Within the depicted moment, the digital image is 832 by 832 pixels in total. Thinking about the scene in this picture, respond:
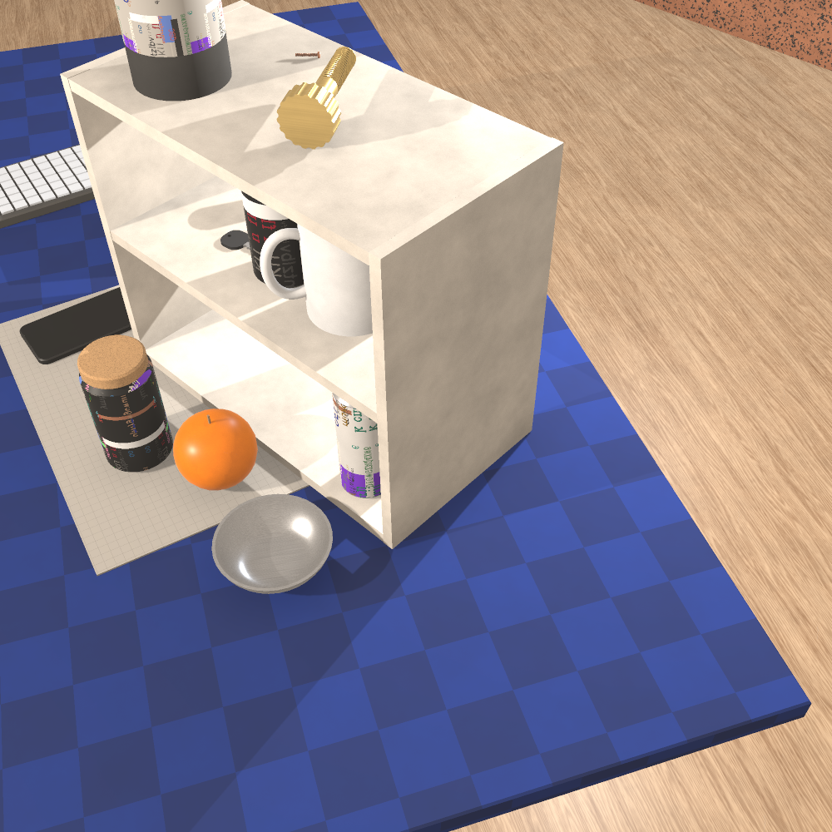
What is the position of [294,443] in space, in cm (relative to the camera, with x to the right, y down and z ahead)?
(-12.5, 2.9, 102.6)

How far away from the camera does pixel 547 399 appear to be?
1.088 meters

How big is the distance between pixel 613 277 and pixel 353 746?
67.07 inches

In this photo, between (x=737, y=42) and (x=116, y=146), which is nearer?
(x=116, y=146)

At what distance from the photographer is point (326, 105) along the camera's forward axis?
77.4cm

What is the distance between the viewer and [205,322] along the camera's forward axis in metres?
1.162

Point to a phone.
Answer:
[76, 327]

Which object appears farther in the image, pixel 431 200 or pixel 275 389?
pixel 275 389

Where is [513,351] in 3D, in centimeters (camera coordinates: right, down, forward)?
(9.2, -6.0, 92.9)

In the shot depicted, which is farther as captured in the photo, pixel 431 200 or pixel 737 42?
pixel 737 42

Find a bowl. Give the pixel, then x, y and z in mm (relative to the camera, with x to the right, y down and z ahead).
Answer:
(272, 543), at (-138, 122, 949)

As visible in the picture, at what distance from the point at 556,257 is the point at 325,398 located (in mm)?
1422

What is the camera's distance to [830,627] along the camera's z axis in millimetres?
1660

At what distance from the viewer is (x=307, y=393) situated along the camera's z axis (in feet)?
3.534

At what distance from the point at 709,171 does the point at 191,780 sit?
227.9cm

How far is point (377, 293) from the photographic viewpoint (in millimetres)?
726

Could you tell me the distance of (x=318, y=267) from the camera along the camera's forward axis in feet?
2.779

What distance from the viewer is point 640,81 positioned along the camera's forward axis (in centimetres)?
297.9

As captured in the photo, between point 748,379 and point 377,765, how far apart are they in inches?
59.63
